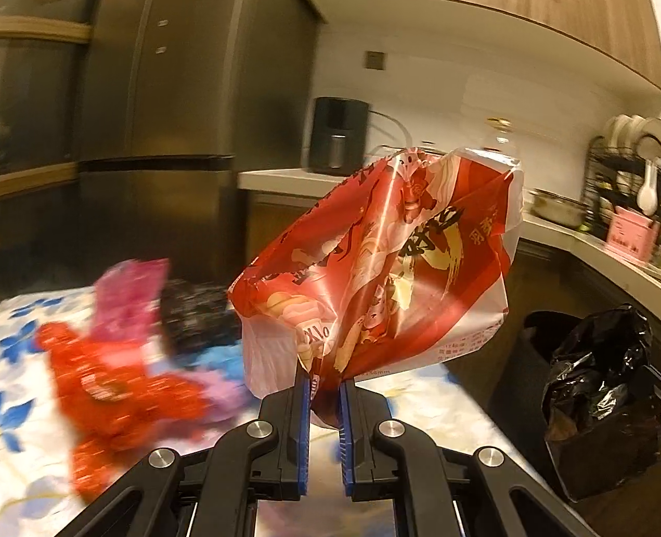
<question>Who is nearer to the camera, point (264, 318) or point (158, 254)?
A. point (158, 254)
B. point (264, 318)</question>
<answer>B</answer>
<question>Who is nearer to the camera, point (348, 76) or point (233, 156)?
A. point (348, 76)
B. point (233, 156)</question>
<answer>B</answer>
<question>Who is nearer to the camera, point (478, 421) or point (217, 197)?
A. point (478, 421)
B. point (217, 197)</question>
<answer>A</answer>
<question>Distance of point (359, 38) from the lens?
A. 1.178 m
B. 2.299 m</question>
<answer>A</answer>
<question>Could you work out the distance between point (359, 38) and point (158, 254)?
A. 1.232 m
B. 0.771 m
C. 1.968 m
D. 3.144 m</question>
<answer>A</answer>
